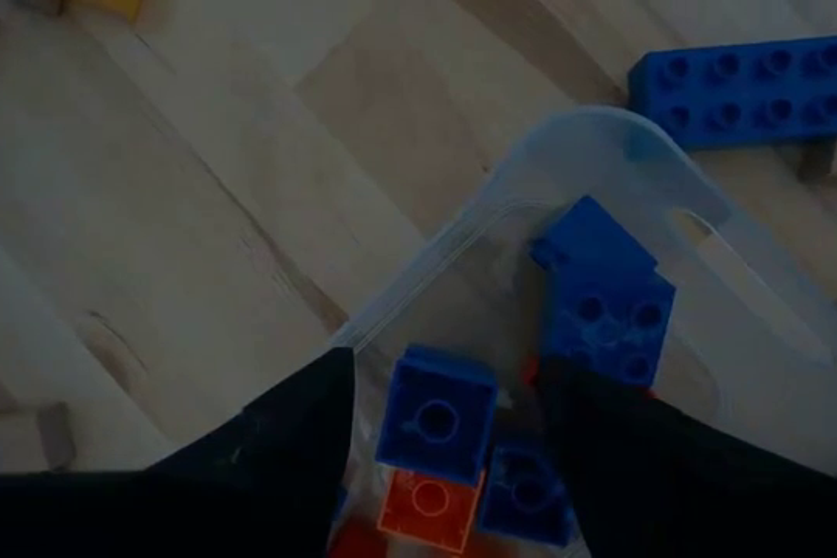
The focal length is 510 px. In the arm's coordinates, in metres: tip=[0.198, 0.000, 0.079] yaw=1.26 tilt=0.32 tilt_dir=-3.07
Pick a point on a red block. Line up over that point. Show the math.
Red block: pixel (428, 506)
Spot straight below the gripper: (458, 315)
Offset right in the image ≈ -0.009 m
Offset up in the image ≈ -0.064 m
Image right, in the arm's axes = (cos(yaw), sin(yaw)) = (cos(1.26), sin(1.26)) = (0.306, 0.952)
Image up, in the arm's axes = (-sin(yaw), cos(yaw)) = (-0.952, 0.306)
Move = offset right × image right + offset up × image up = -0.009 × (0.306, 0.952) + (-0.064) × (-0.952, 0.306) = (0.058, -0.028) m
New position = tip + move = (0.198, 0.000) + (0.058, -0.028) = (0.256, -0.028) m
Length of the move = √(0.058² + (-0.028)²) = 0.064 m
Lined up to begin with (within 0.02 m)? 0.064 ≥ 0.02, so no
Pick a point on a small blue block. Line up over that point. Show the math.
Small blue block: pixel (442, 386)
Spot straight below the gripper: (458, 315)
Offset right in the image ≈ -0.004 m
Offset up in the image ≈ -0.016 m
Image right, in the arm's axes = (cos(yaw), sin(yaw)) = (cos(1.26), sin(1.26)) = (0.306, 0.952)
Image up, in the arm's axes = (-sin(yaw), cos(yaw)) = (-0.952, 0.306)
Move = offset right × image right + offset up × image up = -0.004 × (0.306, 0.952) + (-0.016) × (-0.952, 0.306) = (0.014, -0.009) m
New position = tip + move = (0.198, 0.000) + (0.014, -0.009) = (0.212, -0.009) m
Length of the move = √(0.014² + (-0.009)²) = 0.017 m
Lined up to begin with (within 0.02 m)? 0.017 < 0.02, so yes
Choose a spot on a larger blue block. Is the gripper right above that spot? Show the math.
Larger blue block: pixel (729, 95)
Spot straight below the gripper: (458, 315)
Offset right in the image ≈ 0.091 m
Offset up in the image ≈ 0.080 m
Image right, in the arm's axes = (cos(yaw), sin(yaw)) = (cos(1.26), sin(1.26)) = (0.306, 0.952)
Image up, in the arm's axes = (-sin(yaw), cos(yaw)) = (-0.952, 0.306)
Move = offset right × image right + offset up × image up = 0.091 × (0.306, 0.952) + 0.080 × (-0.952, 0.306) = (-0.048, 0.111) m
New position = tip + move = (0.198, 0.000) + (-0.048, 0.111) = (0.150, 0.111) m
Length of the move = √((-0.048)² + 0.111²) = 0.121 m
Lined up (within 0.02 m)? 0.121 ≥ 0.02, so no
